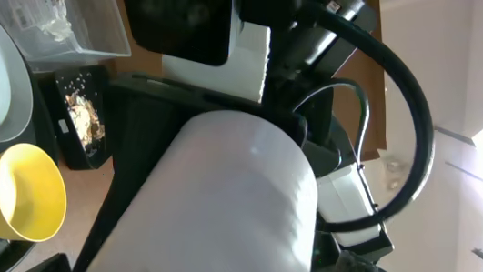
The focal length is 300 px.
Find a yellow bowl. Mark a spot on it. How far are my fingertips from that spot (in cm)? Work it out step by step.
Where the fingertips would meet: pixel (202, 267), depth ≈ 9.5 cm
Yellow bowl: pixel (17, 196), depth ≈ 38.4 cm
Forward = object depth − fingertip depth = 38.4 − 9.5 = 28.9 cm
Right of the fingertips ≈ -24.5 cm
Down from the fingertips ≈ 0.9 cm
Distance = √(forward² + right² + down²) = √(28.9² + (-24.5)² + 0.9²) = 37.9 cm
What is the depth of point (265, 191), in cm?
9.1
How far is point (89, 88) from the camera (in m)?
0.68
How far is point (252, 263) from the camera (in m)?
0.07
